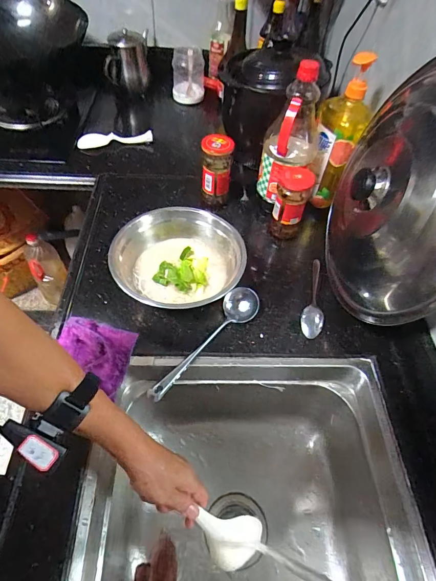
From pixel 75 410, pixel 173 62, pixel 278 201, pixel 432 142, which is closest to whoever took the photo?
pixel 75 410

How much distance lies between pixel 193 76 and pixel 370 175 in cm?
75.1

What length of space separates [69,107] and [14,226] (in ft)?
1.463

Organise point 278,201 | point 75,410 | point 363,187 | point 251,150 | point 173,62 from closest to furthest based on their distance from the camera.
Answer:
point 75,410 → point 363,187 → point 278,201 → point 251,150 → point 173,62

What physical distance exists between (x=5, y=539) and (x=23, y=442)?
161 millimetres

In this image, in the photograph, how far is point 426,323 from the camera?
20.49 inches

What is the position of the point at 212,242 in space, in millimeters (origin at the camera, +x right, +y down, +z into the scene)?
(-10, -91, 657)

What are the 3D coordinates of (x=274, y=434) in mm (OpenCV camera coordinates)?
(110, 283, 679)

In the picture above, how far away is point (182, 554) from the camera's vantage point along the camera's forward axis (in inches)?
23.20

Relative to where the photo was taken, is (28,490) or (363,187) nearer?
(28,490)

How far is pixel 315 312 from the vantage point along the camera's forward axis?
620mm

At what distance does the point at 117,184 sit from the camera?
83.8 cm

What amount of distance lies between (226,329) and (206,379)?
91 mm

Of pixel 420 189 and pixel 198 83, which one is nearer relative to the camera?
pixel 420 189

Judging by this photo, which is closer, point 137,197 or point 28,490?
point 28,490

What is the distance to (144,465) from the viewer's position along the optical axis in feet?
1.288

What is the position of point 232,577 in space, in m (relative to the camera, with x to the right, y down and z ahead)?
(0.023, 0.474, 0.573)

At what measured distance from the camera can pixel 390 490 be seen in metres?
0.494

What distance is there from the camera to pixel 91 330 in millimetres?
554

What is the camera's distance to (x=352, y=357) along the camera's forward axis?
58.1 centimetres

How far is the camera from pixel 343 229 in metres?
0.688

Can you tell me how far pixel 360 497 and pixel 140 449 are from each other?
0.418m

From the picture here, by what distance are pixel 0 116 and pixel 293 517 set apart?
116.0 cm
